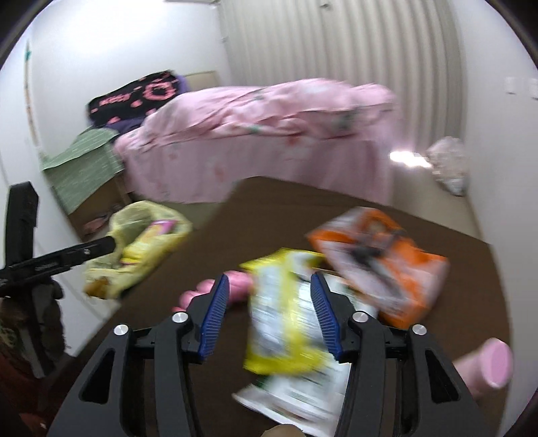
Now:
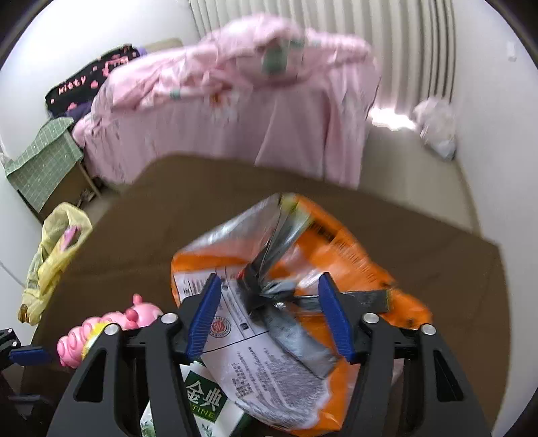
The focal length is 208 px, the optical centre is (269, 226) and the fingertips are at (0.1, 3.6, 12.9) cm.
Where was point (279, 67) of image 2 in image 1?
[346, 125]
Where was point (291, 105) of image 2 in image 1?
[347, 152]
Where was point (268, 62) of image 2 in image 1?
[338, 121]
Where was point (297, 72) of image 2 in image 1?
[355, 129]
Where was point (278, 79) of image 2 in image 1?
[344, 134]
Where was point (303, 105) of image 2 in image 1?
[356, 152]
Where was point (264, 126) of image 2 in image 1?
[327, 165]
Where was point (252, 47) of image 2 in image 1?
[331, 110]
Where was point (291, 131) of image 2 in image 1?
[345, 170]
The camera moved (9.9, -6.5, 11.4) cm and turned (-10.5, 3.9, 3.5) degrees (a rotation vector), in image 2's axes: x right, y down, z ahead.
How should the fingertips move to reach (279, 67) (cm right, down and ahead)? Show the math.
Match in image 1: (346, 125)
Lens distortion: too large to triangulate
Depth by eye ≈ 20.1 cm
Right of the camera ≈ 1.2 cm
Down from the camera ≈ -19.6 cm
From the fingertips = (right, down, depth) - fingertips = (1.2, -19.6, 20.1) - (0.1, 3.6, 12.9) = (1.1, -23.2, 7.2) cm
Between the fingers? no
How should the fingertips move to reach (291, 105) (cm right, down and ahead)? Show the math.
Match in image 1: (347, 152)
Lens distortion: too large to triangulate
Depth by eye ≈ 26.7 cm
Right of the camera ≈ 3.2 cm
Down from the camera ≈ -17.6 cm
From the fingertips = (right, down, depth) - fingertips = (3.2, -17.6, 26.7) - (0.1, 3.6, 12.9) = (3.1, -21.2, 13.8) cm
Between the fingers? no
